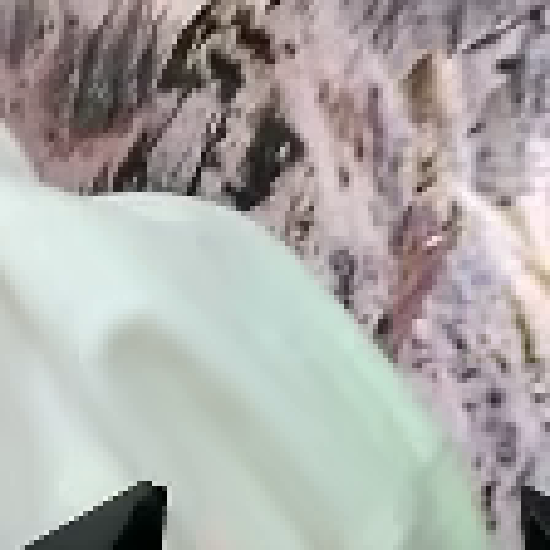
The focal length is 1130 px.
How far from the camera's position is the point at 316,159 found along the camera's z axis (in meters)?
0.29

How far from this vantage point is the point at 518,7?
0.25m

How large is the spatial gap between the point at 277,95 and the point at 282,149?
0.01 meters

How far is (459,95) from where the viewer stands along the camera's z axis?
0.26 metres

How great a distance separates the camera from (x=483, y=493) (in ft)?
0.88

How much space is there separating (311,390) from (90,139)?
11.5 cm

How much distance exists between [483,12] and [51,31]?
150 millimetres

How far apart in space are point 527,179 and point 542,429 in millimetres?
57

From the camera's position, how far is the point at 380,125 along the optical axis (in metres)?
0.28

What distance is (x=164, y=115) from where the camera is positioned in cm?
32.4

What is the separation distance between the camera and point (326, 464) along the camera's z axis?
27.2cm

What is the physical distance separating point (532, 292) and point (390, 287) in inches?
1.51

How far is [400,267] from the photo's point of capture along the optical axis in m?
0.28

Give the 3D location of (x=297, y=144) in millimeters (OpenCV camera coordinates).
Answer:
(6, -34, 295)

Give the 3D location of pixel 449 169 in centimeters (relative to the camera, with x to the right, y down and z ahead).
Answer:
(4.1, -2.5, 26.7)

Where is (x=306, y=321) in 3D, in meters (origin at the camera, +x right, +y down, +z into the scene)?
(0.008, 0.012, 0.289)

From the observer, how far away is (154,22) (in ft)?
1.06
